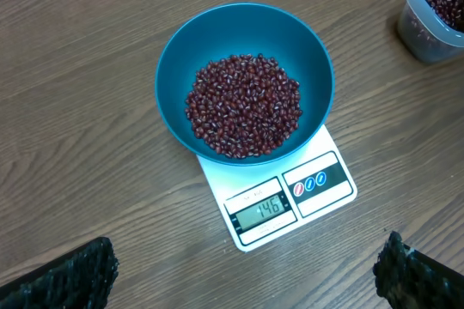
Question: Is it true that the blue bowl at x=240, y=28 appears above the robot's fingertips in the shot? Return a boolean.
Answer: True

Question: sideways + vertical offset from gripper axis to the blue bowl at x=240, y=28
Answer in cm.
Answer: Left: 1.3 centimeters, up: 6.3 centimeters

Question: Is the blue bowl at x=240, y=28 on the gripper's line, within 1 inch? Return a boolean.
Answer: False

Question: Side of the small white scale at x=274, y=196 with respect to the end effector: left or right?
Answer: Right

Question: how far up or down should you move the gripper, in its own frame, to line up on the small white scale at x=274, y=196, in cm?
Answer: Down: 11.0 centimeters

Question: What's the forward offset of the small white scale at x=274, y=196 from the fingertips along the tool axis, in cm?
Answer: Around 19.5 centimeters

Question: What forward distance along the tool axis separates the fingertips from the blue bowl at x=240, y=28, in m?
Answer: Around 0.265 meters

